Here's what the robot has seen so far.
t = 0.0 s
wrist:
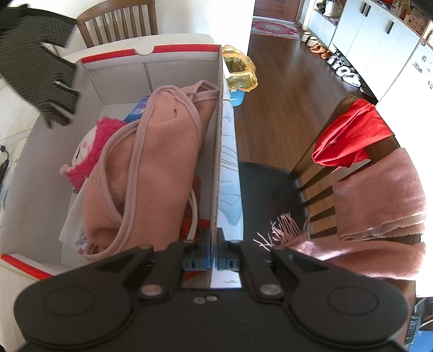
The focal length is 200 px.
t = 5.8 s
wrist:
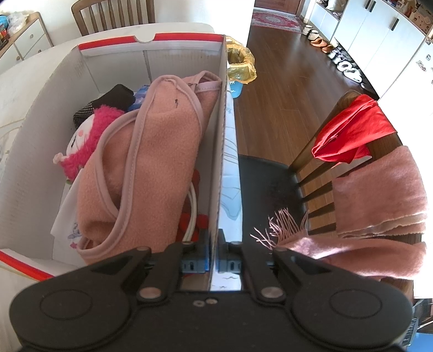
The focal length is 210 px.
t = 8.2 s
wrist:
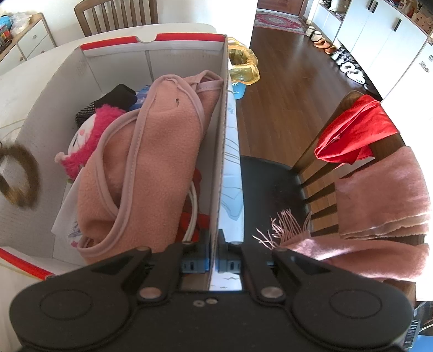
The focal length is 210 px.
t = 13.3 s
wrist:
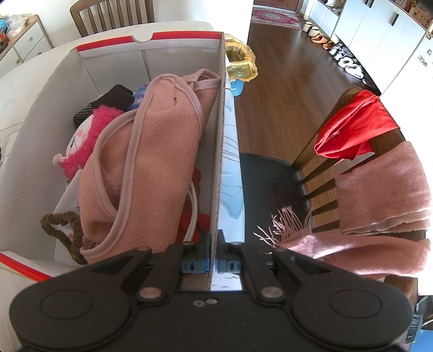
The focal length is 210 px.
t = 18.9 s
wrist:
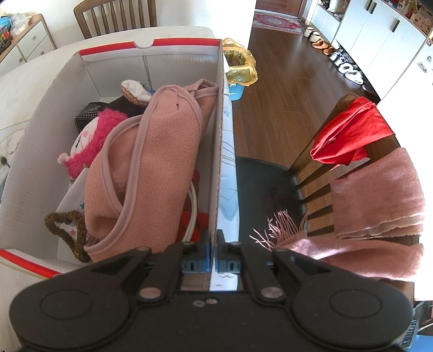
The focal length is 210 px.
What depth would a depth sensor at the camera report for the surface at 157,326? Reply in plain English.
It's about 4.2 cm away.

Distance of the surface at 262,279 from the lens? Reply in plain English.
I'd estimate 6.5 cm.

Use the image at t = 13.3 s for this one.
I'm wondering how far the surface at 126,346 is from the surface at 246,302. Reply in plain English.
3.8 cm

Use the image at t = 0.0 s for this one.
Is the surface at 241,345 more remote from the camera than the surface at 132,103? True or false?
false

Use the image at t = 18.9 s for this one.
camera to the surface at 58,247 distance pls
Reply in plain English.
Close to 18.3 cm.

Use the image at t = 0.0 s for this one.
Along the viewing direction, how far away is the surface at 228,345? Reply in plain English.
The camera is 4.0 cm from the surface at 228,345.

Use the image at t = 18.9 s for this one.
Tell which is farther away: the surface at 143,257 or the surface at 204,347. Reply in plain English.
The surface at 143,257 is farther.

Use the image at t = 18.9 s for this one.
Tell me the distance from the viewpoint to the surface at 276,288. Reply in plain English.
It's about 5.8 cm away.

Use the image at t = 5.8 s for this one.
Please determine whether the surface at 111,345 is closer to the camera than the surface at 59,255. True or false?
true

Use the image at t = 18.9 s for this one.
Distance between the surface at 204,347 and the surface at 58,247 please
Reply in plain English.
approx 24.2 cm

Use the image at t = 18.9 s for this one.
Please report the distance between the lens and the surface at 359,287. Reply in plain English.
Roughly 5.0 cm.

